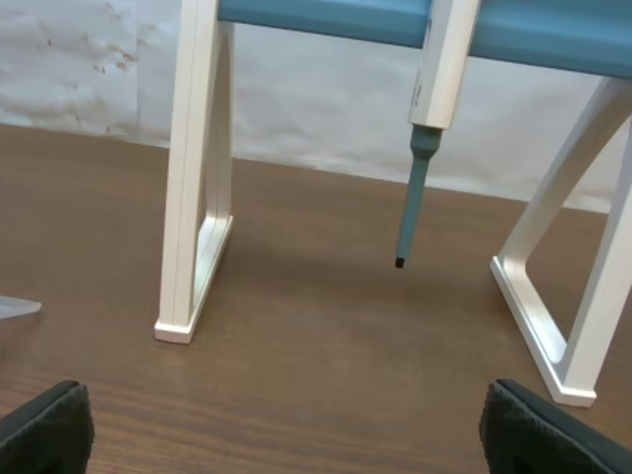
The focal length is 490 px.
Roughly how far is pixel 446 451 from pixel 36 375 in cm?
25.8

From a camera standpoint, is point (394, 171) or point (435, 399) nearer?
point (435, 399)

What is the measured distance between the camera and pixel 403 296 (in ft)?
1.382

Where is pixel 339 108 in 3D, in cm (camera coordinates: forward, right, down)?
(59.5, 2.8, -15.6)

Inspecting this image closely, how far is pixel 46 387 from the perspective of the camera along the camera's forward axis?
0.944ft

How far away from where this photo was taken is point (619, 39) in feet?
0.927

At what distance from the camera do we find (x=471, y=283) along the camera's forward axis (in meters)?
0.455

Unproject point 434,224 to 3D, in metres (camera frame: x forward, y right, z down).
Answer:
(0.545, 0.130, -0.014)

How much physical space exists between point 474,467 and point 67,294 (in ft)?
1.005

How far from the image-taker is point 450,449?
29.8 cm

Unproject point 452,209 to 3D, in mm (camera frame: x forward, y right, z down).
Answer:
(584, 160, -32)

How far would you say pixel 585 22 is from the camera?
0.281m

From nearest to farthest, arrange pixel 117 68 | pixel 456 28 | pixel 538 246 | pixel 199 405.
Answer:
pixel 456 28 < pixel 199 405 < pixel 538 246 < pixel 117 68

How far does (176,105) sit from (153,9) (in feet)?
1.089

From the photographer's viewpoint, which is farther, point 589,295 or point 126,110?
point 126,110

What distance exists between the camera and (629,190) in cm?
30.0

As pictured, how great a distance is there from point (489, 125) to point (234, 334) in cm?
41.6

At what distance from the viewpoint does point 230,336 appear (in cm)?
35.0

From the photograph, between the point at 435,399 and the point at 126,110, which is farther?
the point at 126,110

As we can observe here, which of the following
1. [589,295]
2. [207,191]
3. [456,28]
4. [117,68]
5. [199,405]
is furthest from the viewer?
[117,68]

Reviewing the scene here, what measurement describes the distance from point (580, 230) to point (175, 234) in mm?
483

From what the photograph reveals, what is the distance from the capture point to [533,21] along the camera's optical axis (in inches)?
11.08

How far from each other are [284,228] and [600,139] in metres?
0.276
